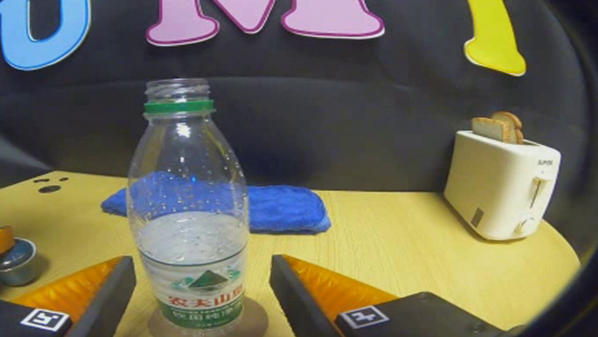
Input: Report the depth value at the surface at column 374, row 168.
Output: roughly 23.9 inches
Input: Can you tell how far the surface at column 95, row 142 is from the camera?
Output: roughly 20.7 inches
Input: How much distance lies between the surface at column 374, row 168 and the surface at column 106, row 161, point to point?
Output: roughly 23.8 inches
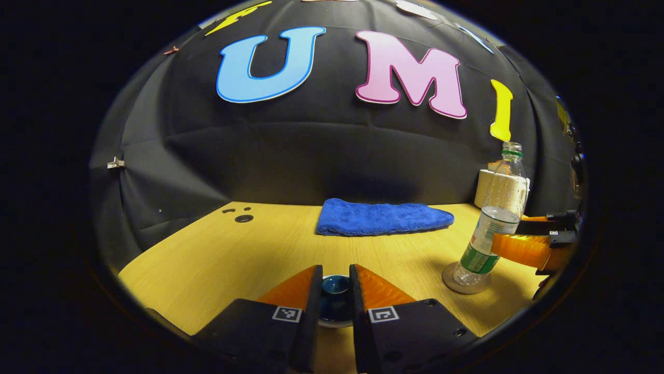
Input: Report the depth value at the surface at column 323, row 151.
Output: roughly 16.0 inches
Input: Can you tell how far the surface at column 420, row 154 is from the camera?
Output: roughly 15.5 inches
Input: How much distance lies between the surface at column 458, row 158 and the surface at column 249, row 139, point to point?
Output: roughly 24.3 inches
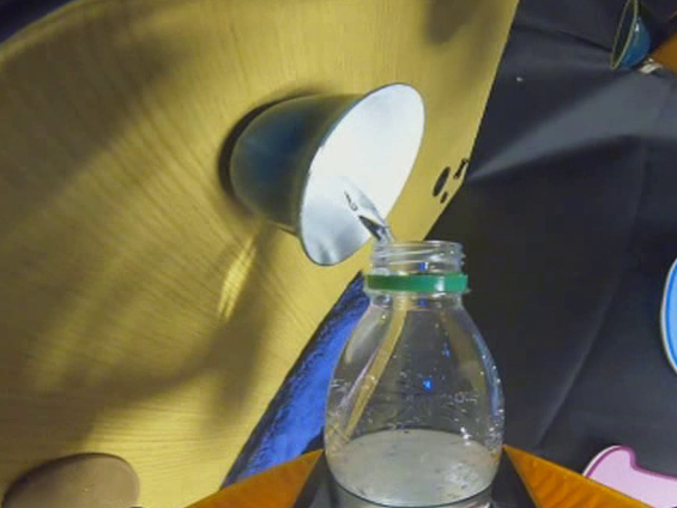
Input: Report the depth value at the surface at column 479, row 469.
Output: roughly 3.9 inches
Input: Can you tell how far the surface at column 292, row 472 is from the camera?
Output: roughly 4.5 inches
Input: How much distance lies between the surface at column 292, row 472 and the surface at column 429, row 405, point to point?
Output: roughly 2.2 inches
